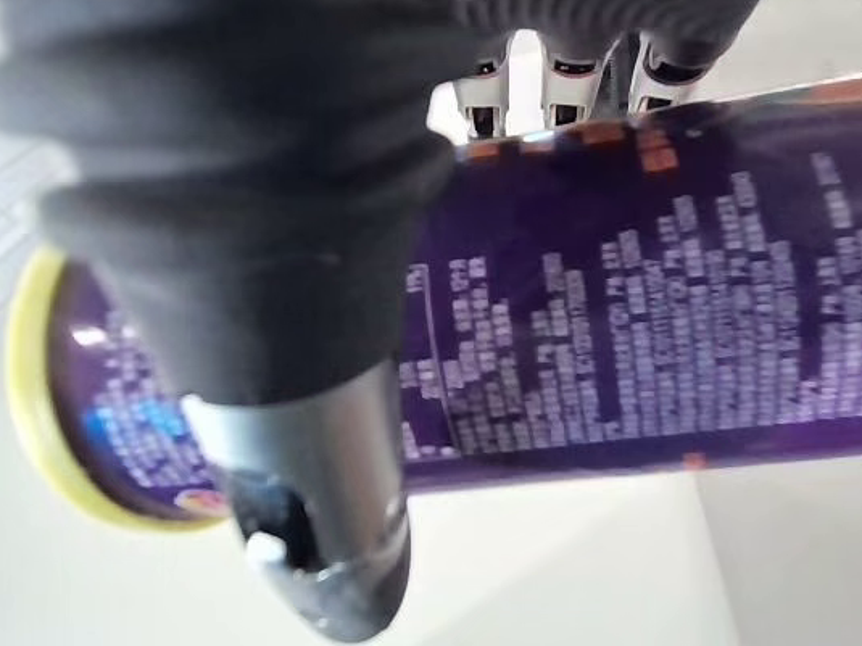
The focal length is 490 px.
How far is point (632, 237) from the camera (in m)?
0.083
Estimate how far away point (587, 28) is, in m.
0.072
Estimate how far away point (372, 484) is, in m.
0.070
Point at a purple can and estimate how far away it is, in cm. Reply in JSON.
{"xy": [769, 276], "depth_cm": 8.0}
